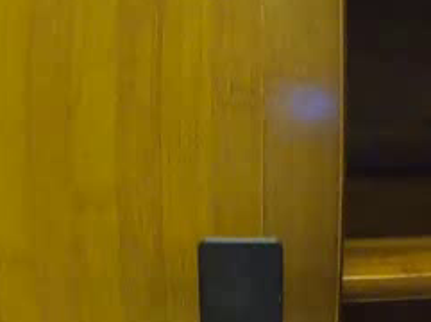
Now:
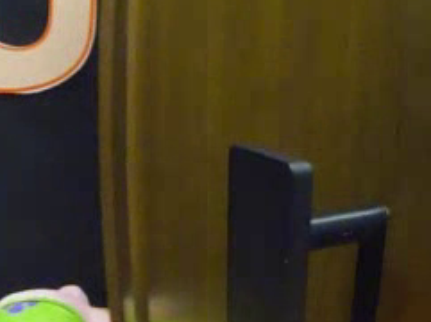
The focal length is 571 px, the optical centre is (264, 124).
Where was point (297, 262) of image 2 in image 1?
moved
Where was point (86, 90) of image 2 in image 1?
hidden
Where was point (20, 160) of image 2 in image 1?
out of view
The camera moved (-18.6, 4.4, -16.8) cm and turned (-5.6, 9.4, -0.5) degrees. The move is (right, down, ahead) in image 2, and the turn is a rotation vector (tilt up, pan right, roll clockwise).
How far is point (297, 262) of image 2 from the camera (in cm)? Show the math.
Match in image 1: it moved, so can't triangulate
Depth ≈ 11.9 cm
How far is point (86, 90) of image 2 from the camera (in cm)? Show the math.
Match in image 1: hidden, so can't triangulate
Depth ≈ 87.9 cm
